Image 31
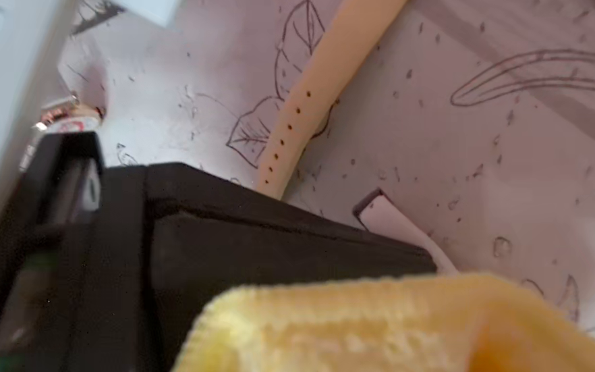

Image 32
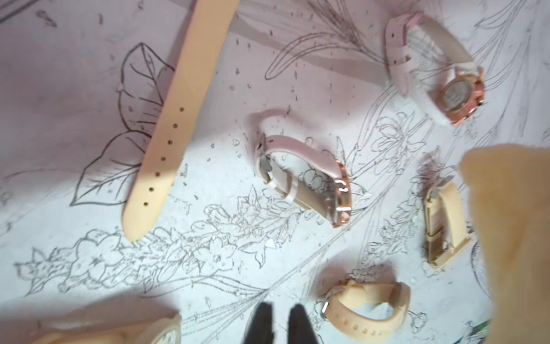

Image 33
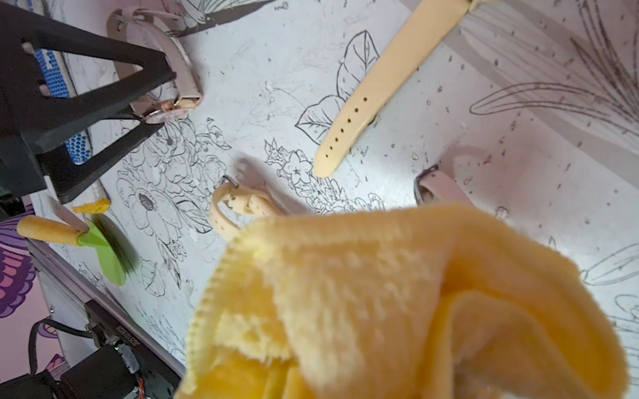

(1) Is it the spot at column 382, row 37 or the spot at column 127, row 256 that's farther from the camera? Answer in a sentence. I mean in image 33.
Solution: Of the two, the spot at column 382, row 37 and the spot at column 127, row 256, the farther is the spot at column 127, row 256.
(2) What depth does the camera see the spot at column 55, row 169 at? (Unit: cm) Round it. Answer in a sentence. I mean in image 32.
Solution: The range from the camera to the spot at column 55, row 169 is 12cm.
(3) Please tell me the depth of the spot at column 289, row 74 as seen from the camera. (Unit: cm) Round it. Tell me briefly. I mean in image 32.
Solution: The depth of the spot at column 289, row 74 is 15cm.
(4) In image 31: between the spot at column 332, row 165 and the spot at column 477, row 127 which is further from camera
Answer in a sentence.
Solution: Of the pair the spot at column 332, row 165 and the spot at column 477, row 127, the one farther out is the spot at column 332, row 165.
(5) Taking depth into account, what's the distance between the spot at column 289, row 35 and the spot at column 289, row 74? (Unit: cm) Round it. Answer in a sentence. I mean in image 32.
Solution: A straight line from the spot at column 289, row 35 to the spot at column 289, row 74 would be 2cm long.
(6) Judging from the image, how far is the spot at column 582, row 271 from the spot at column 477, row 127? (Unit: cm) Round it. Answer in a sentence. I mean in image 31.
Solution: The vector from the spot at column 582, row 271 to the spot at column 477, row 127 has a length of 5cm.
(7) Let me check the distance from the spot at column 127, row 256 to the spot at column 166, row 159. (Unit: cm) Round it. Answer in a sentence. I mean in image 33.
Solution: The spot at column 127, row 256 and the spot at column 166, row 159 sit about 17cm from each other.
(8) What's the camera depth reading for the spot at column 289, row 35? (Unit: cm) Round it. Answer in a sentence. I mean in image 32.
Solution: Seen from the camera, the spot at column 289, row 35 lies at a depth of 15cm.
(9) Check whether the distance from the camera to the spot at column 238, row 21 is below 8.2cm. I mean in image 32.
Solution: no
